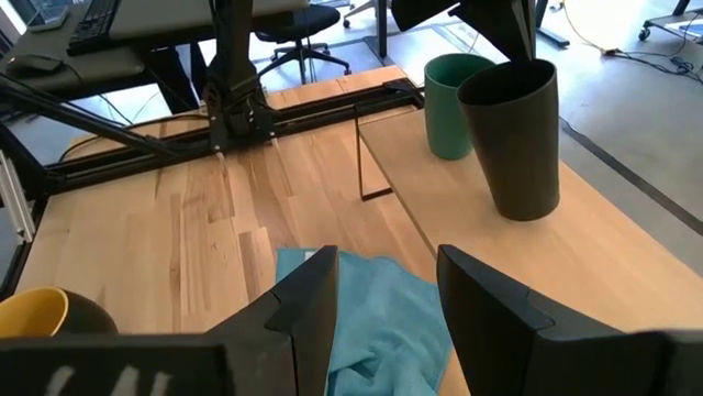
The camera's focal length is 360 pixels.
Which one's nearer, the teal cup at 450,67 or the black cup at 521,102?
The black cup, I think.
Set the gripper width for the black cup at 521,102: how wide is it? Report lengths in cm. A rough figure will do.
roughly 7 cm
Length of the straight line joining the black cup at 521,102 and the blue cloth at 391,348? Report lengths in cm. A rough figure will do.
Roughly 30 cm in a straight line.
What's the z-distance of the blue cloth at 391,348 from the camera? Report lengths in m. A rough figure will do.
I'd estimate 0.41 m.
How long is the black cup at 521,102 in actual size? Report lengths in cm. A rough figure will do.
It measures roughly 15 cm.
